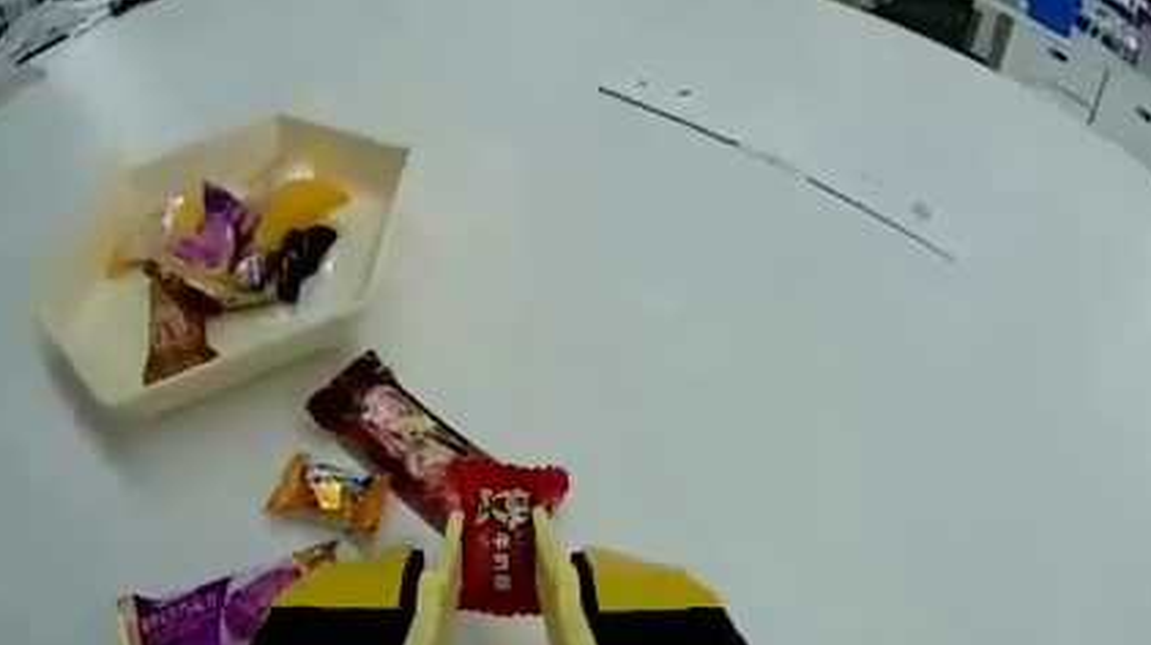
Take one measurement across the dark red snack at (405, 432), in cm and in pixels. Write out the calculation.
Actual span ~ 2.9 cm
Endpoints: (373, 467), (427, 409)
Span in pixels = sqrt((427 - 373)**2 + (467 - 409)**2) = 79 px
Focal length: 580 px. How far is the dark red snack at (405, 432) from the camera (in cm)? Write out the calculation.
Distance from the camera = focal length * actual span / span in pixels = 580 * 2.9 / 79 = 21.3 cm
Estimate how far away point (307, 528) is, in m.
0.19
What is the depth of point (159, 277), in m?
0.26
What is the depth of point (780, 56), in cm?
49.9
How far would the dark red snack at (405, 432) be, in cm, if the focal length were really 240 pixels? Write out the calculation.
Distance from the camera = focal length * actual span / span in pixels = 240 * 2.9 / 79 = 8.8 cm
